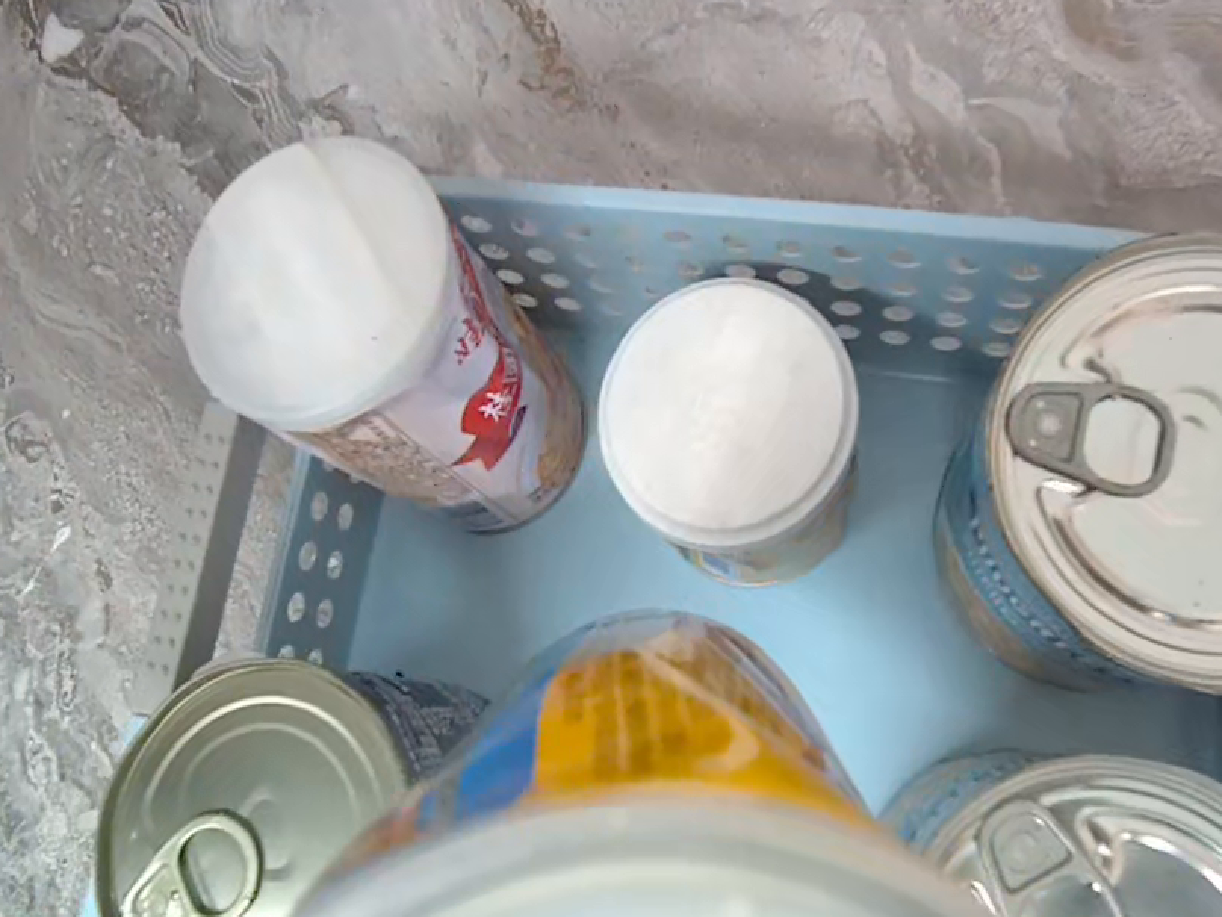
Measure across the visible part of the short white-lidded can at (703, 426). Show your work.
Real size ~ 6.6 cm
Opposite edges: (597, 415), (854, 444)
Apparent size = sqrt((854 - 597)**2 + (444 - 415)**2) = 259 px
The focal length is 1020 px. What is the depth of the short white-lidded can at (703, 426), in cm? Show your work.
Distance from the camera = focal length * real size / apparent size = 1020 * 6.6 / 259 = 26.0 cm
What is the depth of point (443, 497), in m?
0.29
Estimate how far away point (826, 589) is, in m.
0.32
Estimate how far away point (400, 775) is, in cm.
22.1
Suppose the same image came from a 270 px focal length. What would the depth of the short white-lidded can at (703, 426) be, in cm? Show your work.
Distance from the camera = focal length * real size / apparent size = 270 * 6.6 / 259 = 6.9 cm
